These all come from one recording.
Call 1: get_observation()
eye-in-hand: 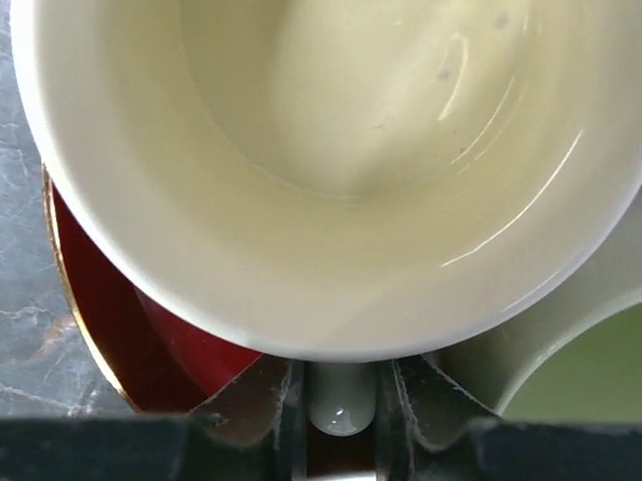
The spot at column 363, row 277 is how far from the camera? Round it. The spot at column 363, row 277 sits about 10 cm away.
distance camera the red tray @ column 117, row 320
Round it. 18 cm from the camera.
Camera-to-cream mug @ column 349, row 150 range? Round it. Around 14 cm.
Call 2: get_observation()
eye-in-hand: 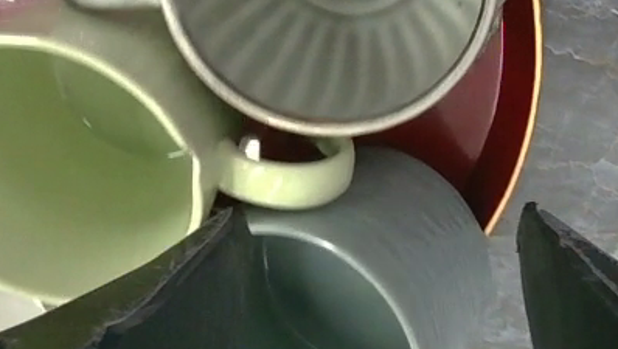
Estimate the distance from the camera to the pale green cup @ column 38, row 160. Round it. Close to 25 cm.
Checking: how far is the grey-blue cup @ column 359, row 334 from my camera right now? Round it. The camera is 27 cm from the grey-blue cup @ column 359, row 334.
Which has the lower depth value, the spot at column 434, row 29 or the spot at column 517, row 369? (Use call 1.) Should be the spot at column 517, row 369.
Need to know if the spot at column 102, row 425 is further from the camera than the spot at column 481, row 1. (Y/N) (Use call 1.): N
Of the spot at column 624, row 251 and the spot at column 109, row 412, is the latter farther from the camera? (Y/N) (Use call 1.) Y
